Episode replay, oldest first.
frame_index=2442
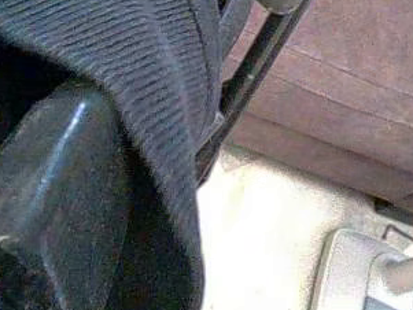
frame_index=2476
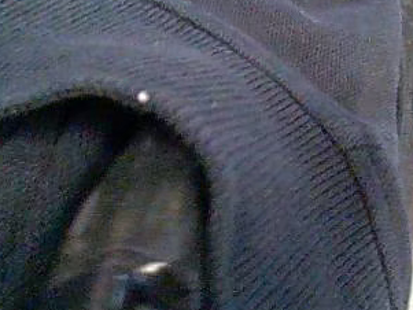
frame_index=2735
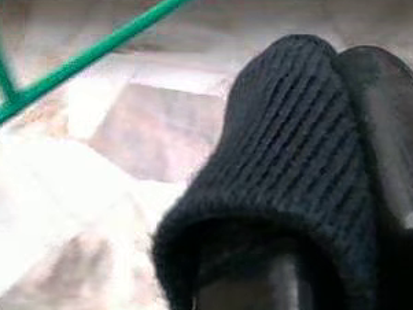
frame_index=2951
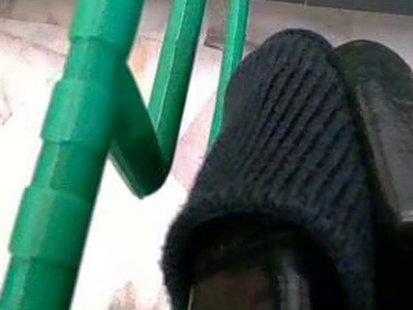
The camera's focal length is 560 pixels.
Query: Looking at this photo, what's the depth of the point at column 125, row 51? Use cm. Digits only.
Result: 6.8
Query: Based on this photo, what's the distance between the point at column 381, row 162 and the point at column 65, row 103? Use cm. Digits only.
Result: 3.7
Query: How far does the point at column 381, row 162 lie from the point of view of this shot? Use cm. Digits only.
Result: 6.3
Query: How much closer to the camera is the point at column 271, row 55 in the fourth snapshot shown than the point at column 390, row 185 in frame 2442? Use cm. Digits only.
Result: 82.6
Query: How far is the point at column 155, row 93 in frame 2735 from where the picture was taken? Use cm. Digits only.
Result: 119.4
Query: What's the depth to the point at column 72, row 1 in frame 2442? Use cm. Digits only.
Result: 7.9
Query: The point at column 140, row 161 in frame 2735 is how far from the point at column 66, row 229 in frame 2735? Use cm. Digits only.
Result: 18.4
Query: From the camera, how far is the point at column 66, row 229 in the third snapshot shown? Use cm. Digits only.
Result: 97.7
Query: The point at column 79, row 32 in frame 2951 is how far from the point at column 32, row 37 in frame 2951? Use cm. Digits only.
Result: 117.8
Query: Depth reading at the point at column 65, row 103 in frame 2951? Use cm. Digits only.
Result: 6.5
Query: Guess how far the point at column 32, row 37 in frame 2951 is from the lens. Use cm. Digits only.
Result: 116.7
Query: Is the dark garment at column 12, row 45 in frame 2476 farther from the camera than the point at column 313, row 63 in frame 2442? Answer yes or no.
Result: No
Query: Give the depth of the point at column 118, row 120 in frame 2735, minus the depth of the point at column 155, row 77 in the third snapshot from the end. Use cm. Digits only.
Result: 107.3
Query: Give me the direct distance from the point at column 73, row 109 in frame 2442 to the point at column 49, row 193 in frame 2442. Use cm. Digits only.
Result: 1.4
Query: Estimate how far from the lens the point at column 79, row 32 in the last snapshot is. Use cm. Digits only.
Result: 6.5
